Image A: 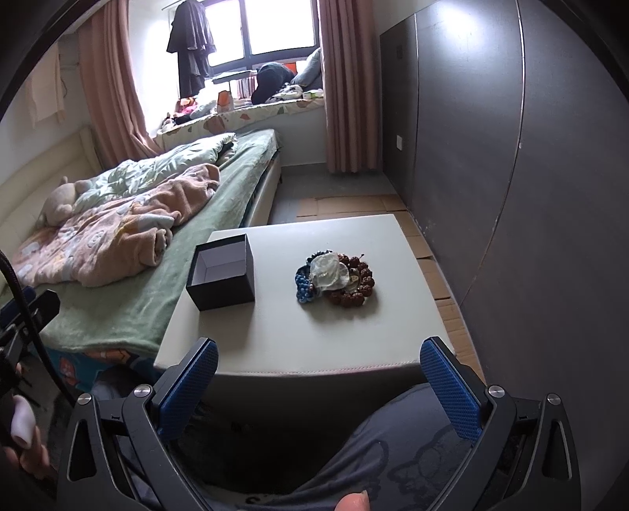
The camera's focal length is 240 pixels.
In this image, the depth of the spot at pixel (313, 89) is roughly 153 cm.
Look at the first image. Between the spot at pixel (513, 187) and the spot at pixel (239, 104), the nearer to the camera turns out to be the spot at pixel (513, 187).
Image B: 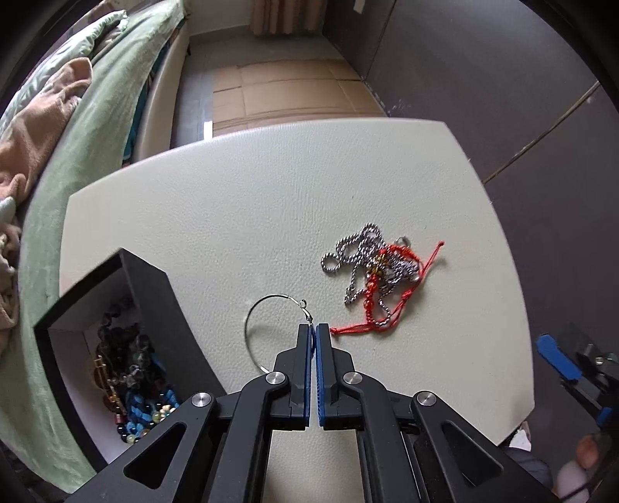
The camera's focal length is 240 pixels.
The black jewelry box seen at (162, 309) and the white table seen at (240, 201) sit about 9 cm from each other.
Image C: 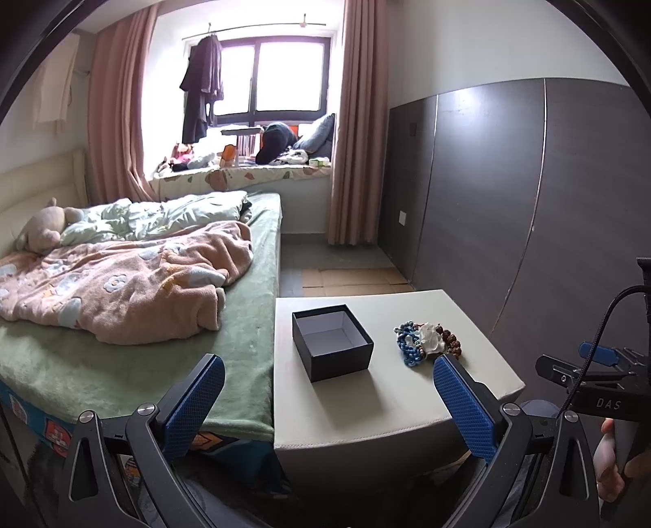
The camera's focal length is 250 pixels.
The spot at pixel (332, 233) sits 189 cm from the camera.
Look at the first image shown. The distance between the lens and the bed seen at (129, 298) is 40 cm.
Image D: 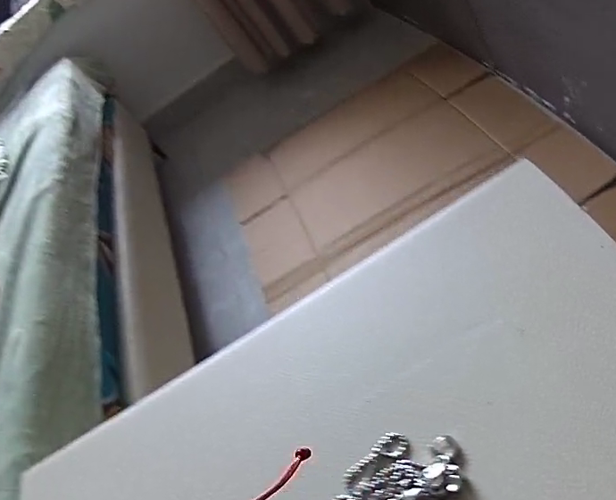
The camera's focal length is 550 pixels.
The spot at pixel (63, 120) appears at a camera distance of 102 cm.
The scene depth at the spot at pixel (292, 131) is 139 cm.
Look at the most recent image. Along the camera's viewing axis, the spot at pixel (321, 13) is 158 cm out.
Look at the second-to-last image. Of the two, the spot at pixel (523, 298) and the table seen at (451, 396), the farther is the spot at pixel (523, 298).
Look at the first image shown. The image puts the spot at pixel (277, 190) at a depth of 171 cm.
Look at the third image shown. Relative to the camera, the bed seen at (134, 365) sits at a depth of 34 cm.
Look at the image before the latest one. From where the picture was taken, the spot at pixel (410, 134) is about 134 cm away.
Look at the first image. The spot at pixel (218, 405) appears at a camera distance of 36 cm.
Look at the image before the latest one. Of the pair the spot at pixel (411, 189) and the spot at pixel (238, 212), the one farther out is the spot at pixel (411, 189).
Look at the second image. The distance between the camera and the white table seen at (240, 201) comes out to 16 cm.
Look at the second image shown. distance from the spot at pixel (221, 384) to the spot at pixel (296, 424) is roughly 9 cm
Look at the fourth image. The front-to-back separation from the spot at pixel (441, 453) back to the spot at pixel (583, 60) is 52 cm.
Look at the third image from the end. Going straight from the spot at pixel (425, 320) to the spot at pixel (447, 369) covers 5 cm.
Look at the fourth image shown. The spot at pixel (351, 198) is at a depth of 110 cm.
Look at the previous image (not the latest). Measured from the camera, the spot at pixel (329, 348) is 43 cm away.
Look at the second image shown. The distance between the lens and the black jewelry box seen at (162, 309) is 11 cm.
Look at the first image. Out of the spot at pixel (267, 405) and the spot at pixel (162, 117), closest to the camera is the spot at pixel (267, 405).
